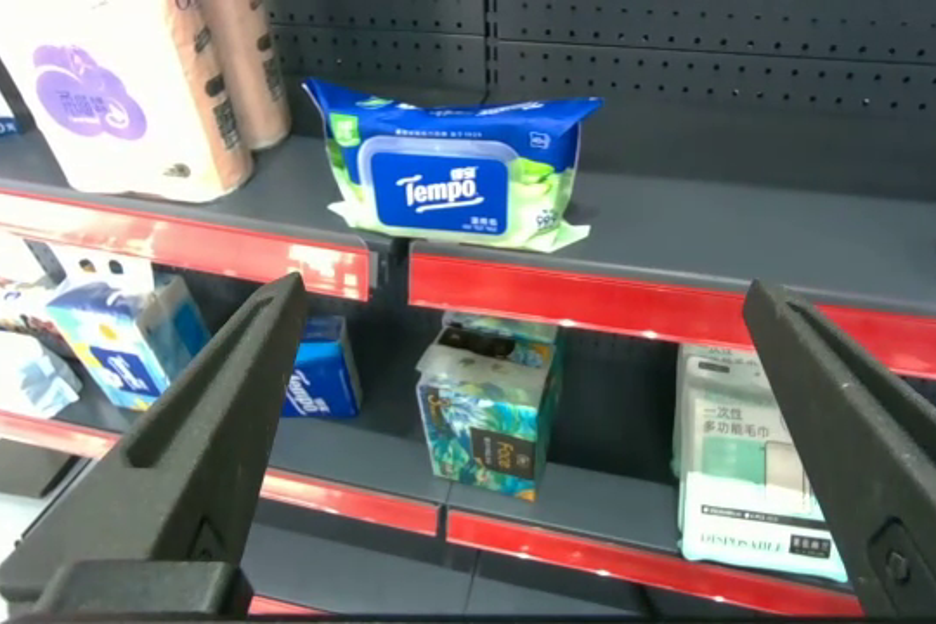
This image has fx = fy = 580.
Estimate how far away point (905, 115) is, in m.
0.560
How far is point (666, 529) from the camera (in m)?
0.676
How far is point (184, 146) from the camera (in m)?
0.443
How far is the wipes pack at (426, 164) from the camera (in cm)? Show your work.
Physical span ≈ 17.1 cm
Edges: (330, 158), (574, 174)
Span in pixels = sqrt((574 - 330)^2 + (174 - 158)^2) = 245 px
Depth = focal length * physical span / span in pixels = 580 * 17.1 / 245 = 40.5 cm
